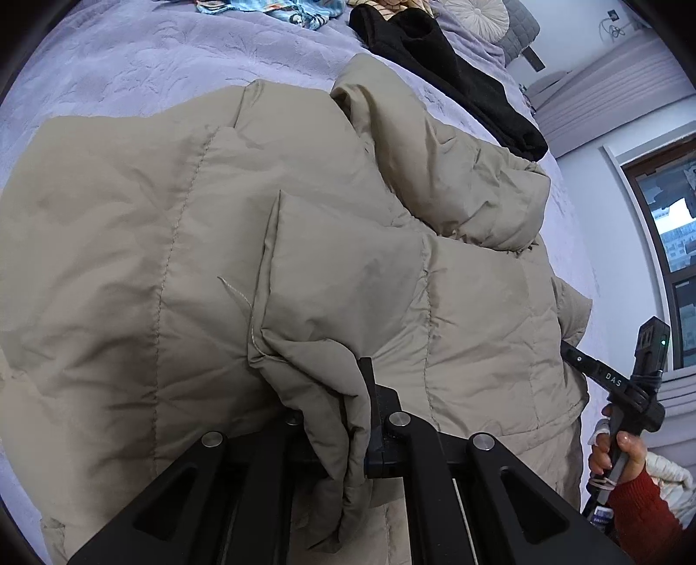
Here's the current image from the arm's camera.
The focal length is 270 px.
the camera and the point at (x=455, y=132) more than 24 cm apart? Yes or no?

No.

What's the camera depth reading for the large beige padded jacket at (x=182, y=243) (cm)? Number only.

7.2

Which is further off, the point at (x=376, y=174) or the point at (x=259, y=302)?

point at (x=376, y=174)

